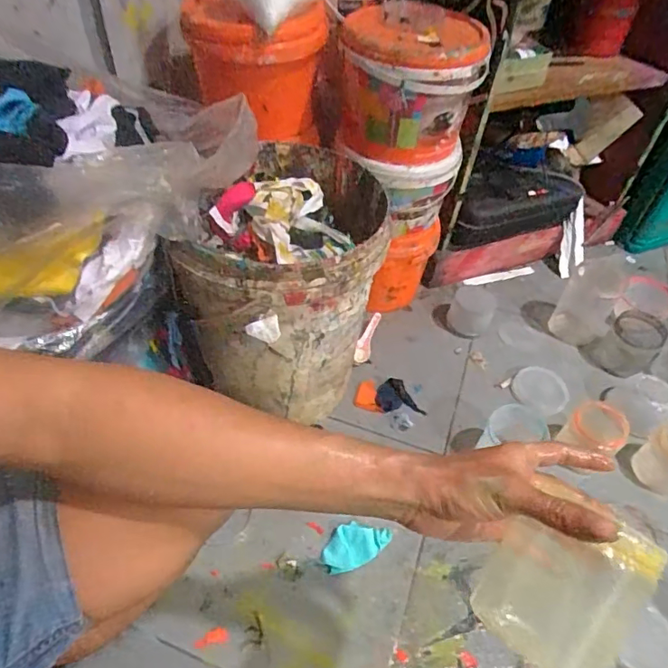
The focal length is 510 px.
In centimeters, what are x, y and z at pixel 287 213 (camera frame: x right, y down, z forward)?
(-6.2, -16.2, 68.4)

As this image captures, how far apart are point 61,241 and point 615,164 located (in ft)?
3.72

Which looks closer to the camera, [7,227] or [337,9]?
[7,227]

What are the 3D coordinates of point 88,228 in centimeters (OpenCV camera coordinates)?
(-26.4, -11.3, 53.9)

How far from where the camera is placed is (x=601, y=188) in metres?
1.17

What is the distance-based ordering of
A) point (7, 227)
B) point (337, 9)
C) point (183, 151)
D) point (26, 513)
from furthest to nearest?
point (337, 9) → point (183, 151) → point (7, 227) → point (26, 513)

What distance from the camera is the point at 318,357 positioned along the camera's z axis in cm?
72.8

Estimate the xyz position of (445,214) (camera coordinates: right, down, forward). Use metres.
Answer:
(0.219, -0.235, 1.008)

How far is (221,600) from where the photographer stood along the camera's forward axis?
0.67m

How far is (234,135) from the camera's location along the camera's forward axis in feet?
1.99

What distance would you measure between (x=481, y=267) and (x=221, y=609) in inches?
34.01

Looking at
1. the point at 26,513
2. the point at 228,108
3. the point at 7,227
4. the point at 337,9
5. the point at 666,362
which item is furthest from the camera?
the point at 666,362

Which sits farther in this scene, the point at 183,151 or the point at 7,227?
the point at 183,151

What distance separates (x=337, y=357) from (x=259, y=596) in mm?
348

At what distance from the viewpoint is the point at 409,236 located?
933 mm

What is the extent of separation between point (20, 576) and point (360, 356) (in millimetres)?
689

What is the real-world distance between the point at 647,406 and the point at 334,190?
2.139 feet

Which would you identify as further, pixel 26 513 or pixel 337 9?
pixel 337 9

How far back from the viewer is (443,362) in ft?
3.33

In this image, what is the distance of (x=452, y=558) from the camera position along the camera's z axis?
2.386 ft

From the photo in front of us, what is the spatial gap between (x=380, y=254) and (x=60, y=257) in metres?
0.37

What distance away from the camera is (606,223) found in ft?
3.99

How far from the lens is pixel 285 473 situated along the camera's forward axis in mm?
344
